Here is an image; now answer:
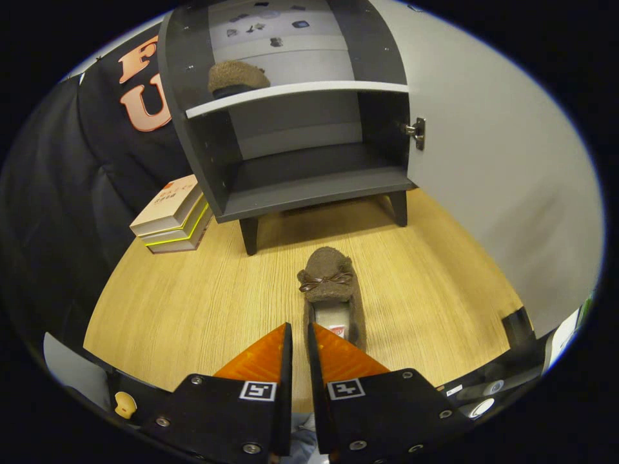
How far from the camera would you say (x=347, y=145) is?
51.5cm

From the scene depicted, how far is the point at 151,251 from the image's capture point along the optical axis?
0.464 meters

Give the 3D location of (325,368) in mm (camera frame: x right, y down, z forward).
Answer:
(9, 78, 85)

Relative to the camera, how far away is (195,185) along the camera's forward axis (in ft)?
1.588

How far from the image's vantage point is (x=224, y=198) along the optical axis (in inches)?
13.59

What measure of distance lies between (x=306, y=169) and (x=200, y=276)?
1.116ft

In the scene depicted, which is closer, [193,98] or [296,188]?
[193,98]

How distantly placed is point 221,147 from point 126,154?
1.940 ft

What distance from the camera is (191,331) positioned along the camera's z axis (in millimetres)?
279

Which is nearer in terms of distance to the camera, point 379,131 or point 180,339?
point 180,339

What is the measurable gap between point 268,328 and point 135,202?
2.769ft

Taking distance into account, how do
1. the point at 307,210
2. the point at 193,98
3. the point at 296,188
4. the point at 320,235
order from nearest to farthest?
1. the point at 193,98
2. the point at 296,188
3. the point at 320,235
4. the point at 307,210

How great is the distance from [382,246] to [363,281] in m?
0.102

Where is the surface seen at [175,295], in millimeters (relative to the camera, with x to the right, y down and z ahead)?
(-271, 147, 350)

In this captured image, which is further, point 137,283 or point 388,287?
point 137,283

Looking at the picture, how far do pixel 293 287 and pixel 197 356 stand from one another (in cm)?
21.3

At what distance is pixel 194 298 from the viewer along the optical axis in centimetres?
34.1

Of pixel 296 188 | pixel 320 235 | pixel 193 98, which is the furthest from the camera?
pixel 320 235

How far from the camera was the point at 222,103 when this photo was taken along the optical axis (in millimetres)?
214

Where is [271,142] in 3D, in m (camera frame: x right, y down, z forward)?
(-0.098, -0.277, 0.512)

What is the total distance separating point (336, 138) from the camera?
0.527 m

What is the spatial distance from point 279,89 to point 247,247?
33.2cm

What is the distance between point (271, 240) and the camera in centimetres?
45.9
